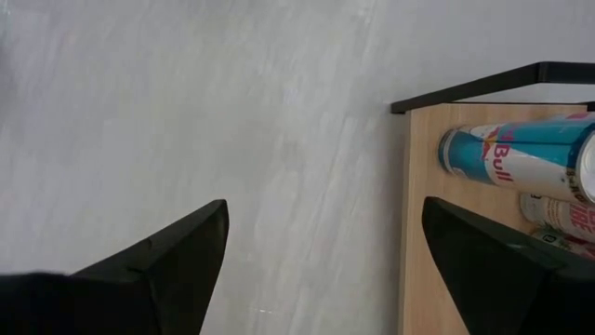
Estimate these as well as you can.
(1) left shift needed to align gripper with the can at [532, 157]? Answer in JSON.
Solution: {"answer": false}
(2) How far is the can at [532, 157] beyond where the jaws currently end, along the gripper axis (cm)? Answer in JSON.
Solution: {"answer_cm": 8.9}
